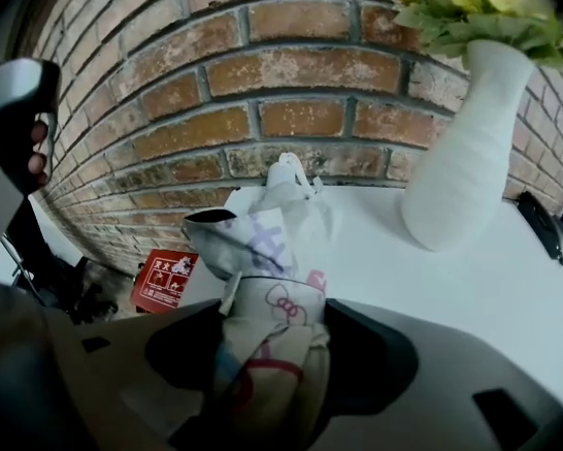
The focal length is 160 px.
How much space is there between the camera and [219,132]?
0.187 meters

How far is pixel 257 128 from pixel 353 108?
4.82 inches

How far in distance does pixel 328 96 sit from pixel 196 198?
10.95 inches

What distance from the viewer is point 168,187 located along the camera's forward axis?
0.266 meters

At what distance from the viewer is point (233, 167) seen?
227 millimetres

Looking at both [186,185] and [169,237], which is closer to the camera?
[186,185]

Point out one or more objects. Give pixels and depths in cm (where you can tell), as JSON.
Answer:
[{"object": "wall", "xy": [397, 122], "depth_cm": 14.8}, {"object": "umbrella", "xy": [266, 312]}]

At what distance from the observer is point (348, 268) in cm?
14.1

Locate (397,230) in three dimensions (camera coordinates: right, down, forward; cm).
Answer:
(13.8, 0.7, 16.1)

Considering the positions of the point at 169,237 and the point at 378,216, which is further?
the point at 169,237

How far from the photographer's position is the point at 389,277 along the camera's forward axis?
0.128 meters

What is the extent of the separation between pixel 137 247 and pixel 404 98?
33.41 inches

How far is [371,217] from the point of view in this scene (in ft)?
0.590

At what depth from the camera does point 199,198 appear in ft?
0.923

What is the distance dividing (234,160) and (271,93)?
0.108m

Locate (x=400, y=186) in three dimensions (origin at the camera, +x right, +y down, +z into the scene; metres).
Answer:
(0.194, -0.062, 0.213)

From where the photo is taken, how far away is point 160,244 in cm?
43.7

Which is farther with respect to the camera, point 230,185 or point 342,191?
point 230,185
